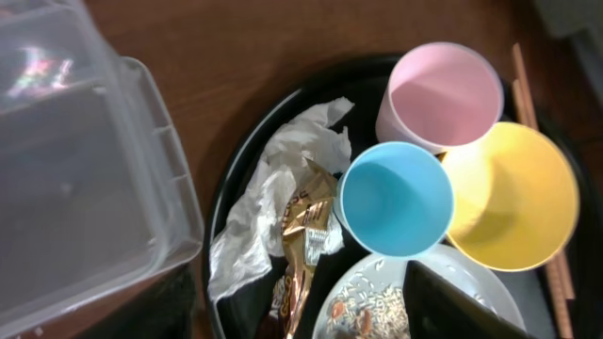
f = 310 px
**Question:** Say the depth of the point at (500, 129).
**Answer:** Roughly 25.6 centimeters

**Question:** The point at (475, 100) or the point at (571, 309): which one is farther away from the camera?
**Answer:** The point at (571, 309)

**Question:** Checking: how far is the point at (338, 277) from my camera right now?
**Answer:** Roughly 27.6 centimeters

**Question:** Quick one: depth of the point at (481, 287)?
**Answer:** Roughly 27.6 centimeters

**Question:** How much distance separates the camera from the point at (232, 76)?
**Answer:** Roughly 29.3 centimeters

**Question:** Estimate, in the real 3D scene, the distance from the point at (500, 129) to the point at (475, 100).
**Answer:** Roughly 5.5 centimeters

